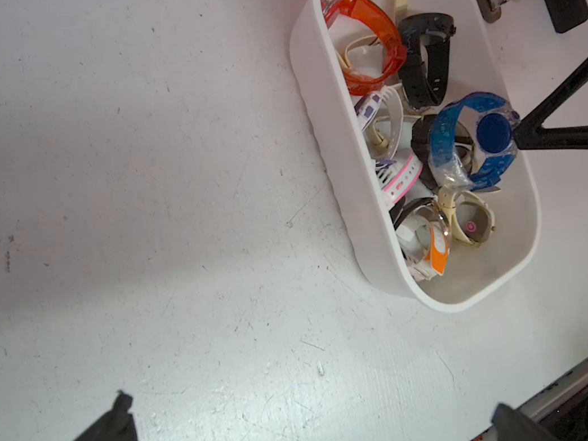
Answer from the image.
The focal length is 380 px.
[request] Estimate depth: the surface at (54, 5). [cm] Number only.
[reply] 23.0
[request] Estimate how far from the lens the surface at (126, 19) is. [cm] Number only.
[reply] 24.6
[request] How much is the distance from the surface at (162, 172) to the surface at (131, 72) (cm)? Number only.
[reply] 6.2
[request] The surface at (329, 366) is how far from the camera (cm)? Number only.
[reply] 27.5
